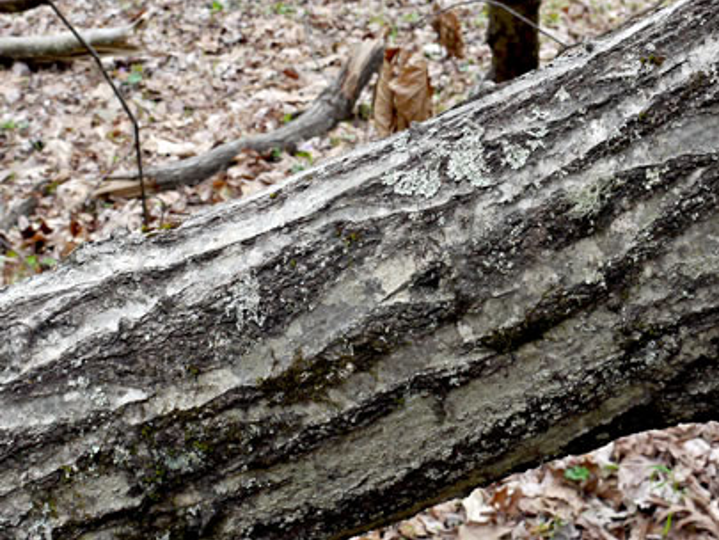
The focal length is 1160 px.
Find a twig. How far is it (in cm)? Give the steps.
Pixel: (501, 7)
Opposite edges: (430, 13), (570, 45)
Span in the image = sqrt((570 - 430)**2 + (45 - 13)**2) = 144 px
Real span ~ 34.0 cm
Depth = focal length * real span / span in the image = 1160 * 34.0 / 144 = 273.9 cm
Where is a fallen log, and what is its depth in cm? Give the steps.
Pixel: (265, 142)
Opposite edges: (94, 192), (379, 64)
Span in the image = sqrt((379 - 94)**2 + (192 - 64)**2) = 312 px
Real span ~ 88.0 cm
Depth = focal length * real span / span in the image = 1160 * 88.0 / 312 = 327.2 cm
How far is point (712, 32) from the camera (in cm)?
148.4
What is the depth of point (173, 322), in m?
1.496
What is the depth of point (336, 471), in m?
1.503
